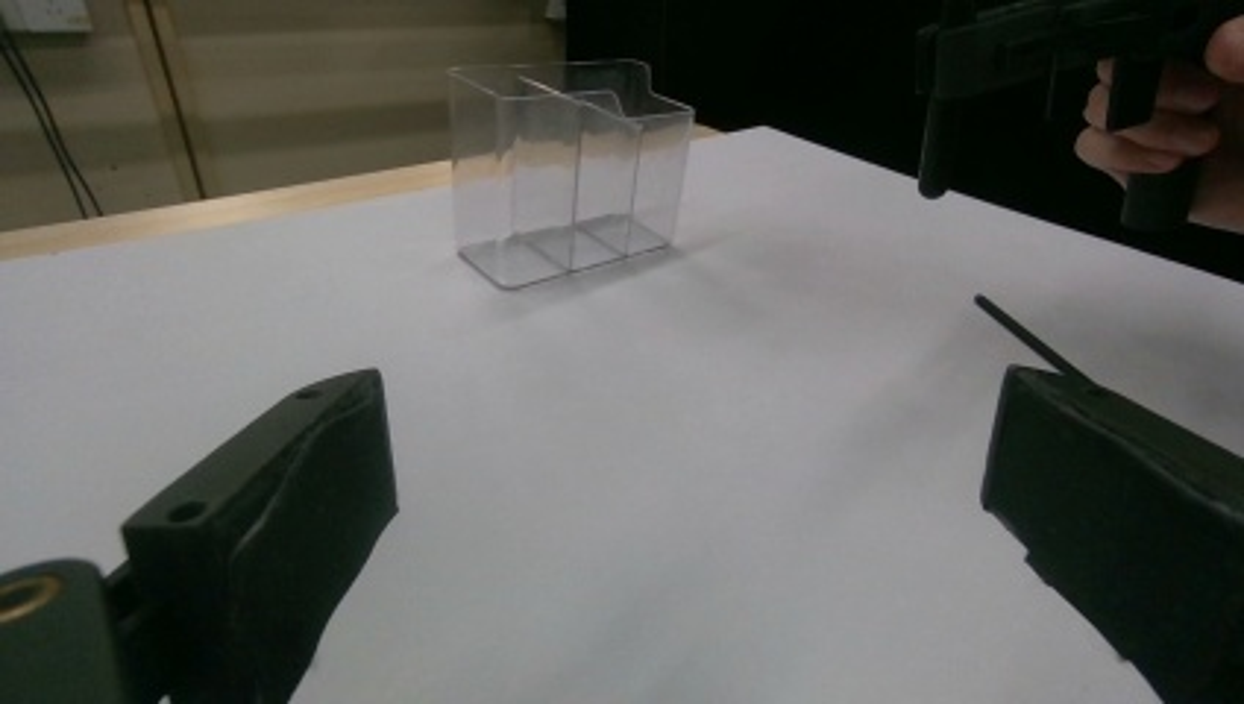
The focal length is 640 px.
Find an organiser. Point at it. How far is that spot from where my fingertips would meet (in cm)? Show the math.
Where the fingertips would meet: pixel (677, 395), depth: about 11.4 cm
Organiser: pixel (573, 139), depth: about 31.6 cm
Forward = object depth - fingertip depth = 31.6 - 11.4 = 20.2 cm
Right of the fingertips: about -3.4 cm
Down from the fingertips: about -11.4 cm
Total distance = sqrt(forward^2 + right^2 + down^2) = sqrt(20.2^2 + (-3.4)^2 + (-11.4)^2) = 23.4 cm
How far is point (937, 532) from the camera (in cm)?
23.2
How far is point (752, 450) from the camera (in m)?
0.258
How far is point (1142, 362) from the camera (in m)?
0.349
